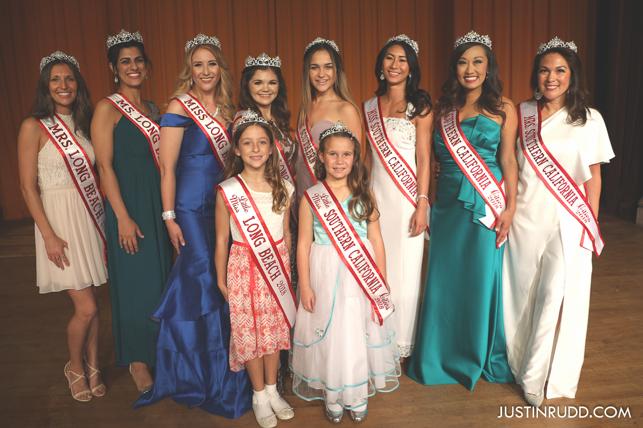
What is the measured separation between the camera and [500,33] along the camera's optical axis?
17.7 ft

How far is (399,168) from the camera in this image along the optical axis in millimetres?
1907

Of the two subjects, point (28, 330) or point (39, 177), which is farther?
point (28, 330)

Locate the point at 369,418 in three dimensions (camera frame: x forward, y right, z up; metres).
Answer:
(1.71, 0.18, -0.78)

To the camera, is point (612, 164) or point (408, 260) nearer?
point (408, 260)

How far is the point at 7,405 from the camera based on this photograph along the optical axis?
1.85 meters

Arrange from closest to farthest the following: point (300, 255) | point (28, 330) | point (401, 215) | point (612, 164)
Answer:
point (300, 255)
point (401, 215)
point (28, 330)
point (612, 164)

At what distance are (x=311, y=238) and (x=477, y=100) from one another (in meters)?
0.87

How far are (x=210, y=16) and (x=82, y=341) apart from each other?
446cm

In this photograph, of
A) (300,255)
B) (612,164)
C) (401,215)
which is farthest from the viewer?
(612,164)

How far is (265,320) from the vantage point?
5.42 ft

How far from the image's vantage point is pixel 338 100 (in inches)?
77.3

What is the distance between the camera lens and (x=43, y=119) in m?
1.78

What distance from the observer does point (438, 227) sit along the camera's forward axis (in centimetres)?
192

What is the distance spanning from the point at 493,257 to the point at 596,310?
1264 millimetres

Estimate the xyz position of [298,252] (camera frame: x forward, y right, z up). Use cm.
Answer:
(163, -8, -14)

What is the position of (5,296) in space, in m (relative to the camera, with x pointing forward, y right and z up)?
(3.11, -2.20, -0.58)

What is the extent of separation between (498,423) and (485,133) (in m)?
1.10

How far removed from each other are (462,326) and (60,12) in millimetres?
5558

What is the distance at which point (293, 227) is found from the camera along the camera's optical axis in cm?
190

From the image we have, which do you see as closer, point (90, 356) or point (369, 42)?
point (90, 356)

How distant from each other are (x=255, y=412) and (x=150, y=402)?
0.46m

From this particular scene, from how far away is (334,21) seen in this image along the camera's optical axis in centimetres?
550
